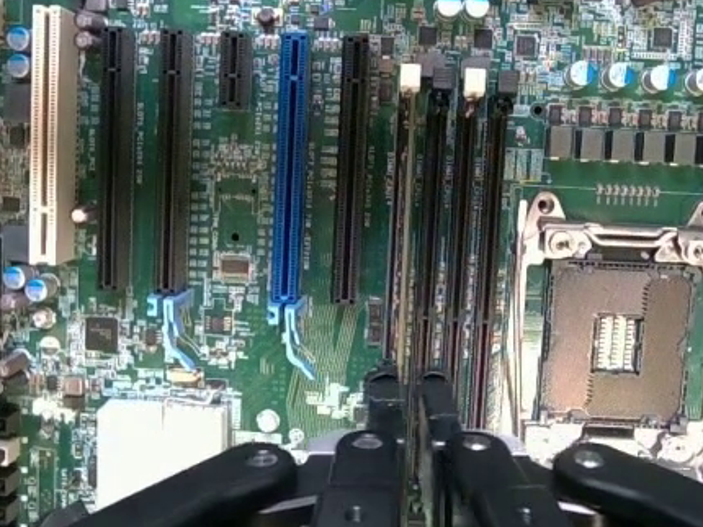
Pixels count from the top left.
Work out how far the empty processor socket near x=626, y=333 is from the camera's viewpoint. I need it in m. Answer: 0.222 m.
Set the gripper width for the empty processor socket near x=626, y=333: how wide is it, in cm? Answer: 4.7 cm.
